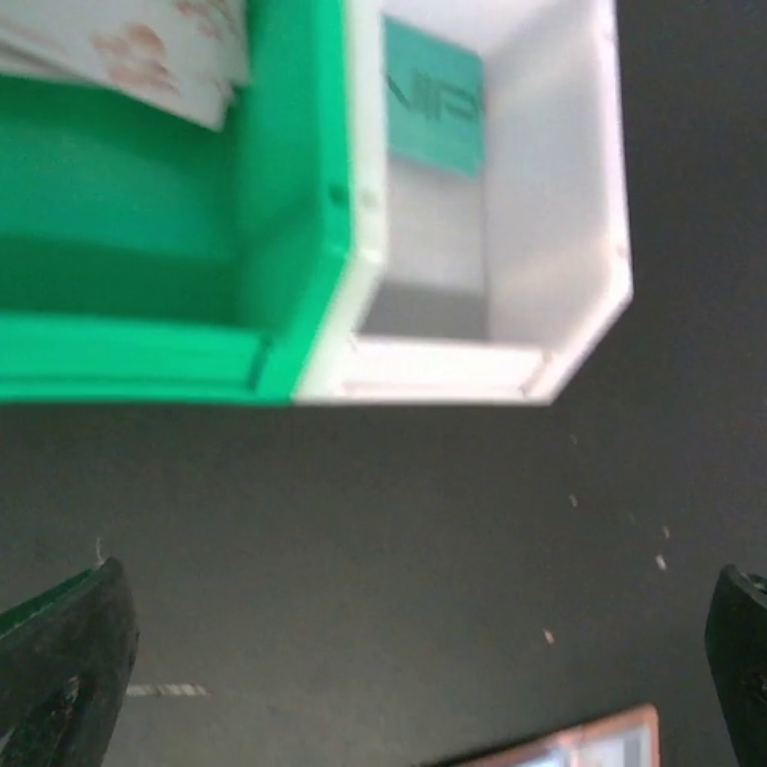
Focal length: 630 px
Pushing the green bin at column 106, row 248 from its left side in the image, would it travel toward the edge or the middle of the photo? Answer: The middle
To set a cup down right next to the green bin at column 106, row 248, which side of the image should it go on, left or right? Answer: Left
